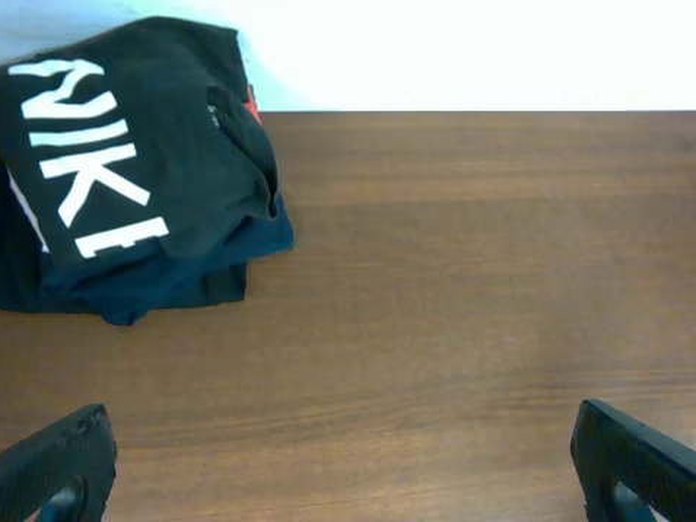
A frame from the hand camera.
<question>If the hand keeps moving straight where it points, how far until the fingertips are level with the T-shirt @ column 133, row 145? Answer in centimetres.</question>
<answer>36.3 centimetres</answer>
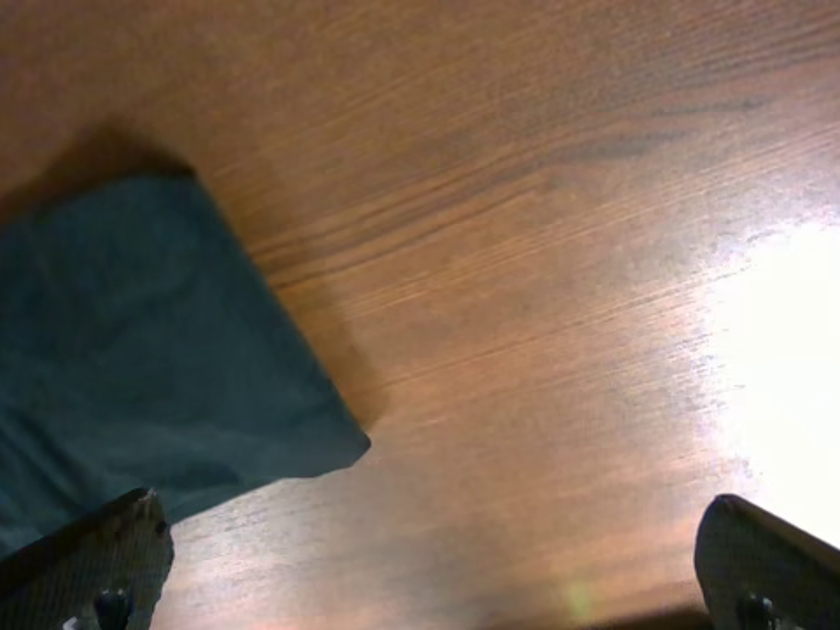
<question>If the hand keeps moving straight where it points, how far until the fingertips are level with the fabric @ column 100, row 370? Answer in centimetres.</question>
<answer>18.9 centimetres</answer>
